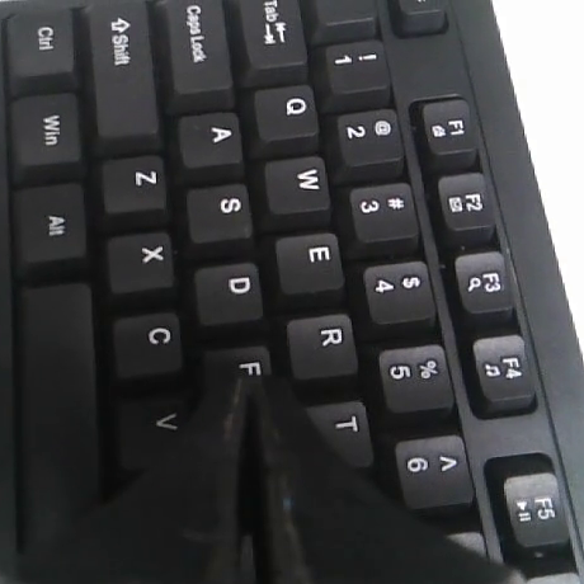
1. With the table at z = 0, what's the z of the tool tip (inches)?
1.1 in.
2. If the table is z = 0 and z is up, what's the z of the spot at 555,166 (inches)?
0.0 in.
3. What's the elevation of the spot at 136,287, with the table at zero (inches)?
0.7 in.
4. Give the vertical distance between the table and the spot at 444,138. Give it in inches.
0.6 in.
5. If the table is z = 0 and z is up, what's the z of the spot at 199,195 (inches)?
0.6 in.
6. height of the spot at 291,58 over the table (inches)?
0.6 in.
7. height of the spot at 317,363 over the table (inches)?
0.7 in.
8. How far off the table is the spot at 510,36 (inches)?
0.0 in.
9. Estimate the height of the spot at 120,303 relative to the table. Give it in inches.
0.6 in.
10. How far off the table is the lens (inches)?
6.0 in.
